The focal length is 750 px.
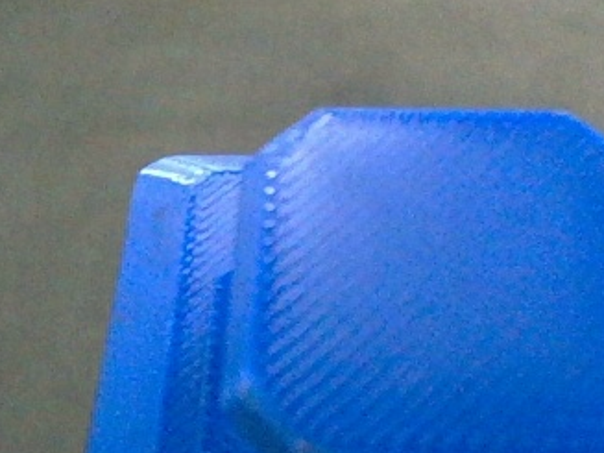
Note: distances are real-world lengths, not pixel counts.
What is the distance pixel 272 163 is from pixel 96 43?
81.2cm

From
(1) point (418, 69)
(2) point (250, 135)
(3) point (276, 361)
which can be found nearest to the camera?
(3) point (276, 361)

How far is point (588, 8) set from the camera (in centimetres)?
104.2

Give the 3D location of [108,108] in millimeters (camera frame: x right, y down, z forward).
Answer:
(-177, -108, 689)

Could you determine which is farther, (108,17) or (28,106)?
(108,17)

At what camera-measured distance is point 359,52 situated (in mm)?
843

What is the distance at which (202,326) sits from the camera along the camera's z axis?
81mm

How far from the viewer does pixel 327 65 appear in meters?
0.804

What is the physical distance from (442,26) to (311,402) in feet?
3.047

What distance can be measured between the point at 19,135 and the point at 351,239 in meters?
0.612

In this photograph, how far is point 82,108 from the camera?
68.6 cm

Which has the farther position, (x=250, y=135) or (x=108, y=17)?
(x=108, y=17)

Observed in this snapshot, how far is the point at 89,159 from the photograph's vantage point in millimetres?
600

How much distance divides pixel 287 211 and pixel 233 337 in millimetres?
16

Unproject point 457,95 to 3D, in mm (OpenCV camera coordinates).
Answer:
(155, -131, 752)

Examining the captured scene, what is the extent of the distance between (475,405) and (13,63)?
800 millimetres

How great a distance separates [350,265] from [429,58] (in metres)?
0.802

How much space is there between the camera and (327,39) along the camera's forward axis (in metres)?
0.875

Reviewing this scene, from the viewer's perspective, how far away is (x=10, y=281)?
1.504 ft

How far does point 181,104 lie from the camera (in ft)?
2.308

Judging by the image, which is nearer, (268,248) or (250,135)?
(268,248)

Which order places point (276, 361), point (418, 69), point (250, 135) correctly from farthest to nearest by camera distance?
1. point (418, 69)
2. point (250, 135)
3. point (276, 361)

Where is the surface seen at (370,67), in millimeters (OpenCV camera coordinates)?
(73, -171, 809)
